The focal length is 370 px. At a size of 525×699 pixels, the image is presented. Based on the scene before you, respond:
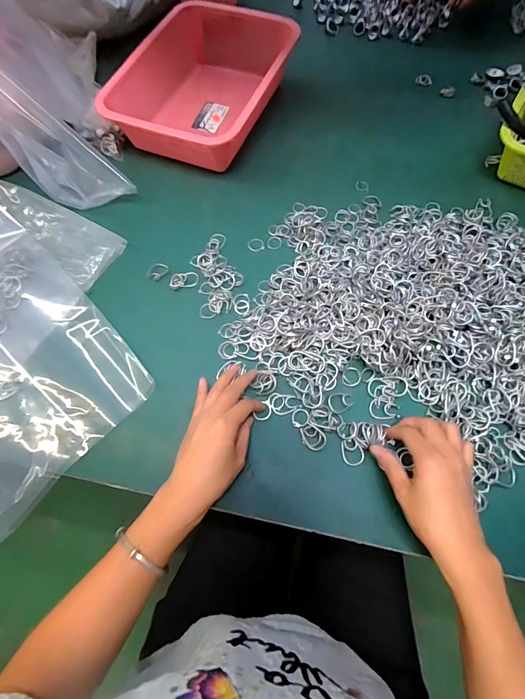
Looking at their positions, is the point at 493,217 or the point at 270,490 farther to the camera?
the point at 493,217

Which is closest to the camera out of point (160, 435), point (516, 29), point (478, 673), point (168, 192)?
point (478, 673)

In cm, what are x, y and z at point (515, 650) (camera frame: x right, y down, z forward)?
(18.7, 22.3, 27.4)

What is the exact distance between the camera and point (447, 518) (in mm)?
310

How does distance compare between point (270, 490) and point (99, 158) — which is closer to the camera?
point (270, 490)

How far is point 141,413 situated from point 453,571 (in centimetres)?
33.9

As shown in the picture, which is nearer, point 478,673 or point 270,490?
point 478,673

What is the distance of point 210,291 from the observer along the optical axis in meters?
0.493

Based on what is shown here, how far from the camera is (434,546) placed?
30.9 centimetres

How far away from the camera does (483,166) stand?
0.565 meters

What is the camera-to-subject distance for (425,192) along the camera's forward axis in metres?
0.550

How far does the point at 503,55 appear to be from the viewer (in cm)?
67.2

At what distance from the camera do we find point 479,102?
2.040 ft

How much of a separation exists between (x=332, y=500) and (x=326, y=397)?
0.108 meters

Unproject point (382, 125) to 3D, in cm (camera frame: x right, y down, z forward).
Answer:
(19.9, -37.0, 61.6)

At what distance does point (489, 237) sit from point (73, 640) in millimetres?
634

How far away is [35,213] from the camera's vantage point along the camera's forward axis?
0.536 meters

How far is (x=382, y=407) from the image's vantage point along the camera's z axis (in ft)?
1.369

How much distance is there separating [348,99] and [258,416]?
0.578 meters

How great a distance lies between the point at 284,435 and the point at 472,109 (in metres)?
0.622

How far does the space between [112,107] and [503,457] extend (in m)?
0.685

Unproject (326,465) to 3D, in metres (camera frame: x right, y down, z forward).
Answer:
(0.068, 0.124, 0.397)

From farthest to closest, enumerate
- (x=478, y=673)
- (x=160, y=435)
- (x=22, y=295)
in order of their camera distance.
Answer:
1. (x=22, y=295)
2. (x=160, y=435)
3. (x=478, y=673)
